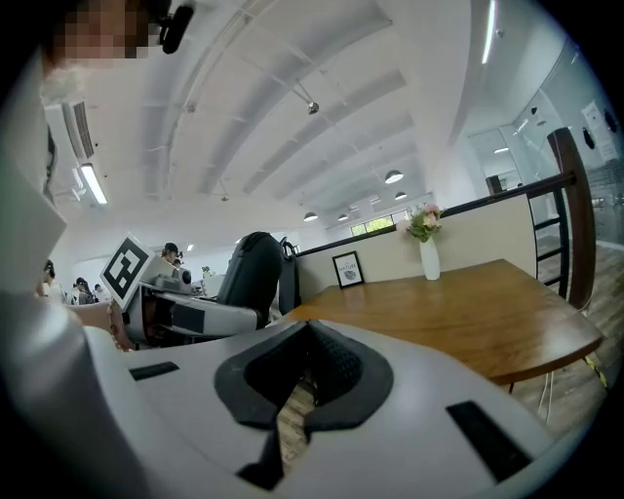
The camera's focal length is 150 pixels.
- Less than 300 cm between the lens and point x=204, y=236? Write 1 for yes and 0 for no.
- 0
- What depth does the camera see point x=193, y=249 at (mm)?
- 3636 mm or so.
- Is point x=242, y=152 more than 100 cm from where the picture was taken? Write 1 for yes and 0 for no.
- 1
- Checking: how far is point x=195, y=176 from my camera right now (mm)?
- 2951 mm.
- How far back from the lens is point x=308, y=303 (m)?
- About 0.784 m from the camera.
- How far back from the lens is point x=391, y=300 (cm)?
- That's 51.8 cm.
